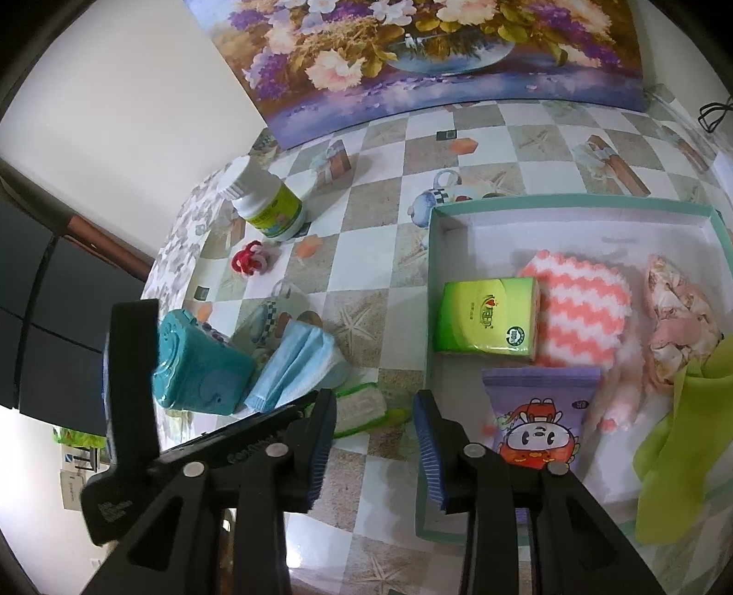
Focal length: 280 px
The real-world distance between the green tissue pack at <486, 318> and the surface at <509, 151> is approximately 20.2 cm.
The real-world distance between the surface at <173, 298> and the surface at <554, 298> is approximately 53.4 cm.
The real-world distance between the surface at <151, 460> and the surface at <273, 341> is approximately 20.2 cm.
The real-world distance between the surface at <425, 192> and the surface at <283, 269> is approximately 17.2 cm.
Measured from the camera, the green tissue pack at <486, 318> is 15.5 cm away.
